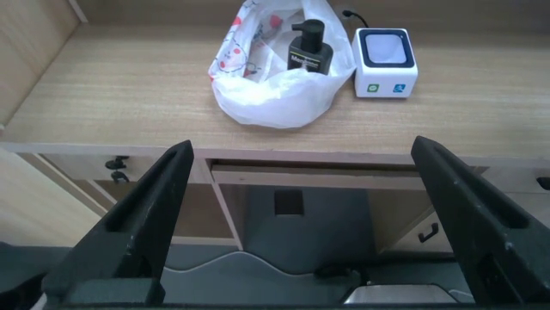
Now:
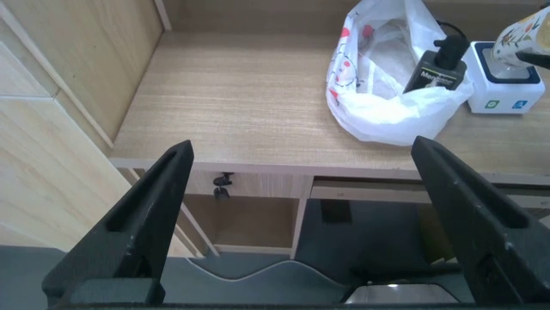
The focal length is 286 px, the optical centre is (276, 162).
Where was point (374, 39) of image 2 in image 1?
[281, 29]
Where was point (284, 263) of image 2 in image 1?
[233, 255]
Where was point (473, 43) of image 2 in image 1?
[358, 30]
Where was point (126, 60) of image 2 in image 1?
[23, 50]
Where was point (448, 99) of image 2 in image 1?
[307, 80]
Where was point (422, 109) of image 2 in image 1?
[284, 91]
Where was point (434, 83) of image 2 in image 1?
[303, 67]
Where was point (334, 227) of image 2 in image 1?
[286, 219]
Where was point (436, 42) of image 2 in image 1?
[294, 26]
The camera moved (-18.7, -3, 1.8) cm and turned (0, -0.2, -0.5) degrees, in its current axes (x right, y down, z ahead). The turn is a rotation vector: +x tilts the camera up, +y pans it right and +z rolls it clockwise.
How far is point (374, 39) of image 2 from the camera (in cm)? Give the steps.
Match in image 1: (281, 29)
Lens distortion: small
Without the rotation = (281, 29) rotated by (0, 0.2, 0.5) degrees = (283, 29)
Parallax in x = 283 - 374 = -91 px
Pixels from centre = 283 - 276 = 7 px
Depth = (focal length * move right - pixels from centre * move ahead) / parallax = (286 * (-18.7) - 7 * 1.8) / (-91) = (-5348.2 - 12.6) / (-91) = -5360.8 / (-91) = 58.9 cm
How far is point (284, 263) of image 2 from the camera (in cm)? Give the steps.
Match in image 1: (233, 255)
Lens distortion: small
Without the rotation = (233, 255) rotated by (0, 0.2, 0.5) degrees = (233, 255)
Parallax in x = 233 - 284 = -51 px
Pixels from centre = 233 - 276 = -43 px
Depth = (focal length * move right - pixels from centre * move ahead) / parallax = (286 * (-18.7) - (-43) * 1.8) / (-51) = (-5348.2 - (-77.4)) / (-51) = -5270.8 / (-51) = 103.3 cm
